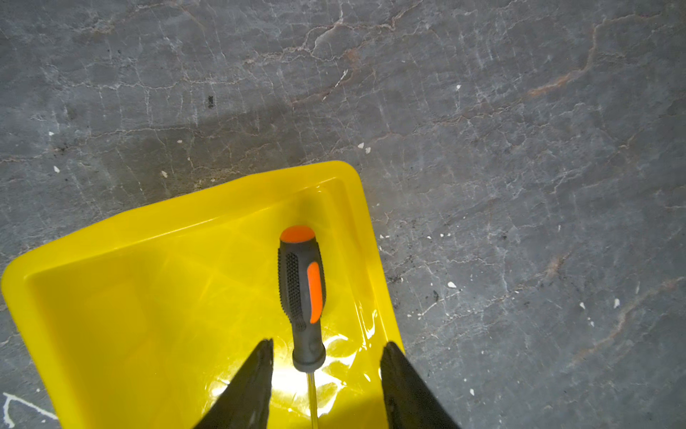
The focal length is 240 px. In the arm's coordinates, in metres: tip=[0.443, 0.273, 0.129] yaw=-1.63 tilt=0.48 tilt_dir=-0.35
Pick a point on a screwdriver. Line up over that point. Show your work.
Screwdriver: at (302, 293)
Where the gripper would land: (317, 310)
Gap right in the picture ≈ -0.008 m
Gap up in the picture ≈ 0.010 m
Picture right, in the arm's axes = (cos(yaw), sin(yaw)) = (cos(-1.63), sin(-1.63)) = (-0.059, -0.998)
Picture up, in the arm's axes = (-sin(yaw), cos(yaw)) = (0.998, -0.059)
Move = gap right · picture right + gap up · picture up = -0.008 · (-0.059, -0.998) + 0.010 · (0.998, -0.059) = (0.010, 0.007) m
Goal = tip + move = (0.443, 0.273) + (0.010, 0.007) = (0.453, 0.280) m
Distance to move = √(0.010² + 0.007²) = 0.012 m
Lined up before moving (within 0.02 m)? 0.012 < 0.02, so yes
